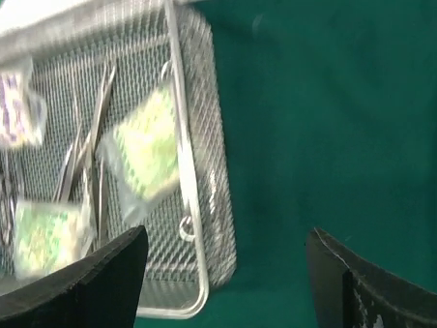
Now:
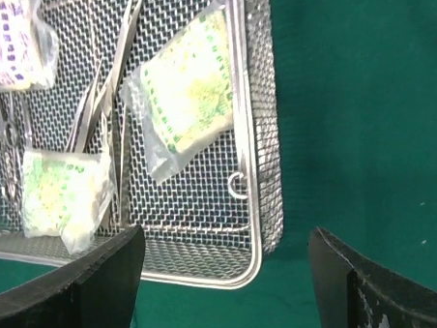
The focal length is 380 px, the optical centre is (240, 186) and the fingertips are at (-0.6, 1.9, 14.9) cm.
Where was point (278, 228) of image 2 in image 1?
[229, 263]
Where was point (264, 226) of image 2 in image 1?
[210, 262]
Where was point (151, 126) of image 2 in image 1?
[123, 177]
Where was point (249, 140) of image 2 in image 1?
[193, 190]
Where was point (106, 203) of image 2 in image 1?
[87, 246]
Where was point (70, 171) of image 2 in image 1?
[55, 218]
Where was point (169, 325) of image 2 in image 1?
out of view
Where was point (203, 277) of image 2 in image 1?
[164, 308]
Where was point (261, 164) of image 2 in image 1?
[206, 210]
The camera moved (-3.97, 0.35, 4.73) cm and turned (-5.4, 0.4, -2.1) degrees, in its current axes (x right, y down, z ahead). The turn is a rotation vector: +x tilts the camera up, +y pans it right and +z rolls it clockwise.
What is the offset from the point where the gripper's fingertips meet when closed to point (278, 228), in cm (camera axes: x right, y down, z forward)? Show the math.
Same point in image 1: (229, 263)
Lens distortion: small
Corrected for the turn = (229, 263) rotated by (5.4, -0.4, 2.1) degrees = (224, 226)
Disparity in x = 224 - 278 = -54 px
Pixels from centre = 224 - 240 = -16 px
Depth = (focal length * move right - pixels from centre * move ahead) / disparity = (380 * (-3.97) - (-16) * 4.73) / (-54) = (-1508.6 - (-75.68)) / (-54) = -1432.92 / (-54) = 26.5 cm
Right of the camera = (x - centre x) * depth / focal length = (278 - 240) * 26.5 / 380 = 2.6 cm
Down from the camera = (y - centre y) * depth / focal length = (228 - 186) * 26.5 / 380 = 2.9 cm
Offset = (right, down, depth) - fingertips = (2.6, 2.9, 26.5) - (-0.6, 1.9, 14.9) = (3.2, 1.0, 11.6) cm
Would closing now pinch that exact spot? no
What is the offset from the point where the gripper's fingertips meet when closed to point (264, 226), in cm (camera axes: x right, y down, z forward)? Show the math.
Same point in image 1: (210, 262)
Lens distortion: small
Corrected for the turn = (210, 262) rotated by (5.4, -0.4, 2.1) degrees = (206, 224)
Disparity in x = 206 - 264 = -58 px
Pixels from centre = 206 - 240 = -34 px
Depth = (focal length * move right - pixels from centre * move ahead) / disparity = (380 * (-3.97) - (-34) * 4.73) / (-58) = (-1508.6 - (-160.82)) / (-58) = -1347.78 / (-58) = 23.2 cm
Right of the camera = (x - centre x) * depth / focal length = (264 - 240) * 23.2 / 380 = 1.5 cm
Down from the camera = (y - centre y) * depth / focal length = (226 - 186) * 23.2 / 380 = 2.4 cm
Offset = (right, down, depth) - fingertips = (1.5, 2.4, 23.2) - (-0.6, 1.9, 14.9) = (2.1, 0.5, 8.3) cm
Would closing now pinch that exact spot? no
